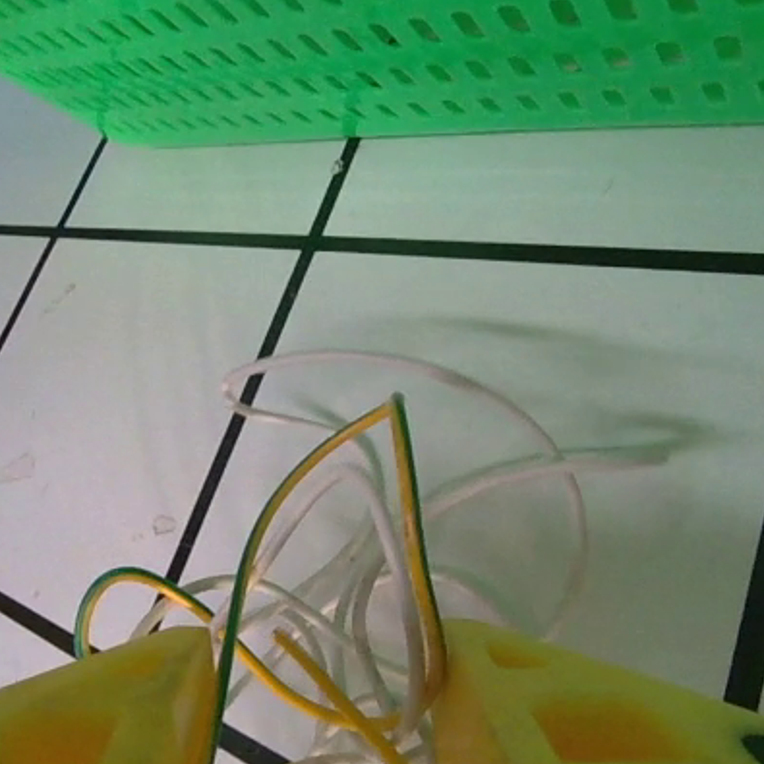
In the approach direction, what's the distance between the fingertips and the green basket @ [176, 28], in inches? about 3.5in
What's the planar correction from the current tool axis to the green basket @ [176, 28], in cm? left by 2.6cm; up by 6.8cm
